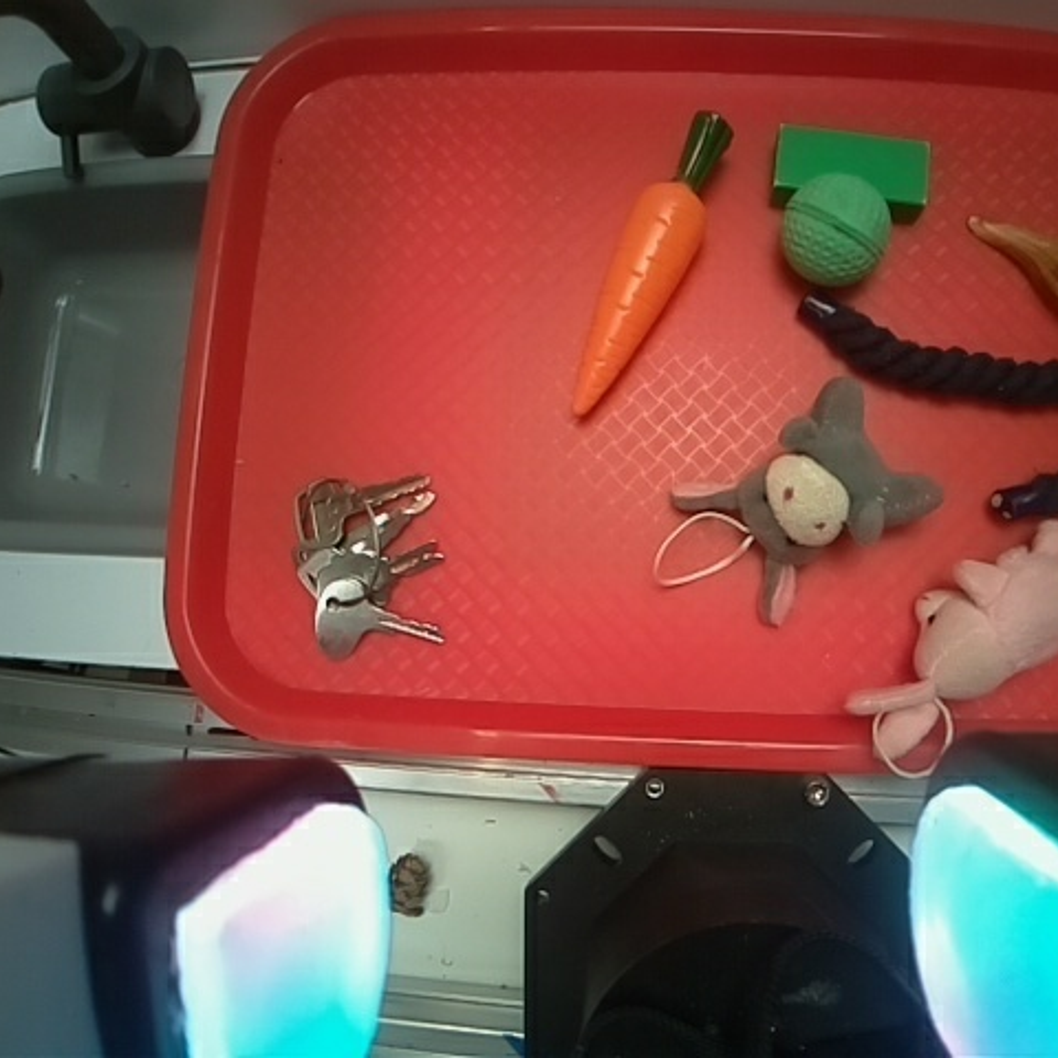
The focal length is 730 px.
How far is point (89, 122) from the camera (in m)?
0.311
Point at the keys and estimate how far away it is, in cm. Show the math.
Pixel: (358, 565)
Edges: (367, 487), (371, 634)
Size in the image = sqrt((371 - 367)**2 + (634 - 487)**2) = 147 px
Actual size ~ 6.1 cm
Depth = focal length * actual size / size in the image = 730 * 6.1 / 147 = 30.3 cm
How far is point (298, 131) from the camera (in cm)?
31.9
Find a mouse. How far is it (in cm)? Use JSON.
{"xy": [803, 501], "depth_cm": 26.8}
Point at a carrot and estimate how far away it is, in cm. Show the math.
Pixel: (644, 274)
Edges: (574, 414), (722, 118)
Size in the image = sqrt((722 - 574)**2 + (414 - 118)**2) = 331 px
Actual size ~ 14.0 cm
Depth = focal length * actual size / size in the image = 730 * 14.0 / 331 = 30.9 cm
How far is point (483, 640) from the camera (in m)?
0.293
